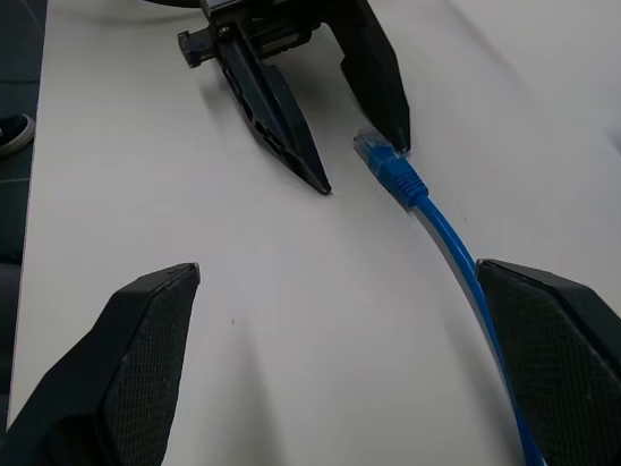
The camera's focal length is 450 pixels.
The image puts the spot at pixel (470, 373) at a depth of 15 centimeters.
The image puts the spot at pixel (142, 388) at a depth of 7 centimeters.
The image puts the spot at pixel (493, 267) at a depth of 10 centimeters.
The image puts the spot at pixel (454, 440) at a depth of 14 centimeters.
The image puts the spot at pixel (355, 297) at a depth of 16 centimeters.
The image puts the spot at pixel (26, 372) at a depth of 14 centimeters.
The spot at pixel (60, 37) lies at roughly 23 centimeters from the camera.
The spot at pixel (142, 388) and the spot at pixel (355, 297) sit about 10 centimeters from each other.
